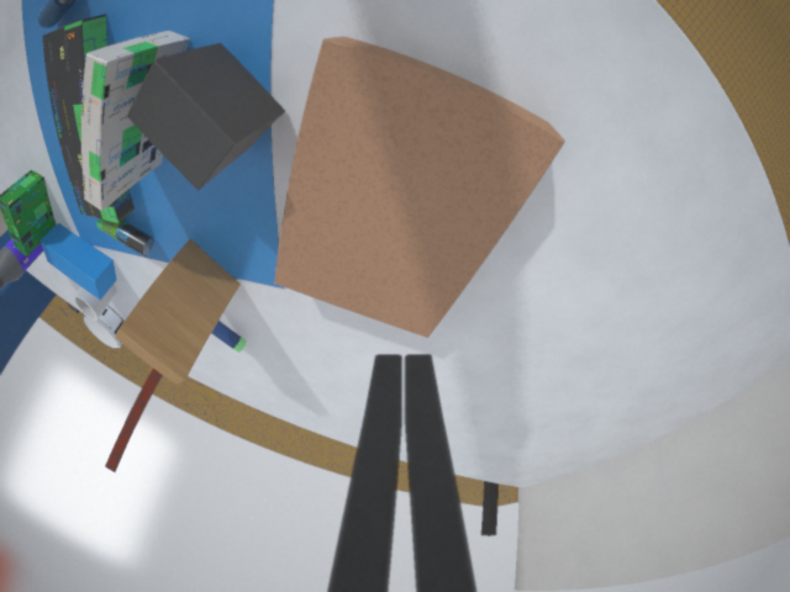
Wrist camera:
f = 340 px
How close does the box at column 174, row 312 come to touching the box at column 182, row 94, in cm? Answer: 12.1 cm.
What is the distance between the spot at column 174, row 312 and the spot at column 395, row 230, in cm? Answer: 19.4 cm.
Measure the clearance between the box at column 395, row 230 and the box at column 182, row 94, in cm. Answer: 2.3 cm.
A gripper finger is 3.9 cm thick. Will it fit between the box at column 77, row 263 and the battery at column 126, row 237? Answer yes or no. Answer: Yes.
